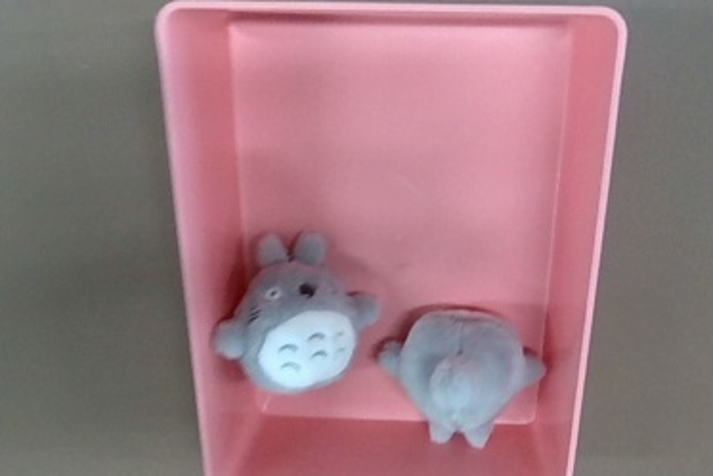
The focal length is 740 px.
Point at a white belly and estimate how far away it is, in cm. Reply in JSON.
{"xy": [297, 333], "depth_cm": 47.8}
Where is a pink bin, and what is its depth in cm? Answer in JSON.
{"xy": [387, 77], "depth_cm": 47.9}
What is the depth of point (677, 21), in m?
0.457
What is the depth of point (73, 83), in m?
0.489
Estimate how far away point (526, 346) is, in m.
0.552
